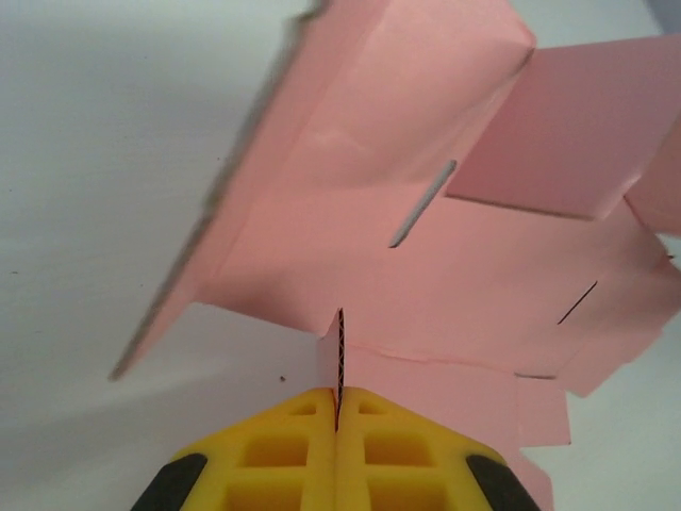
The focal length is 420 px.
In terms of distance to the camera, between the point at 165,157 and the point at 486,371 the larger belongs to the point at 486,371.
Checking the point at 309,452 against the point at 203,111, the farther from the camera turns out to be the point at 203,111.
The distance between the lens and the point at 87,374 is 15.7 centimeters.
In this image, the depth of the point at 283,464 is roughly 7.3 centimeters.
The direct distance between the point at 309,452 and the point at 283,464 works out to 1.0 centimeters.
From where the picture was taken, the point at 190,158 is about 20.3 centimeters away.
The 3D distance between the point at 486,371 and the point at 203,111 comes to 20.8 centimeters.
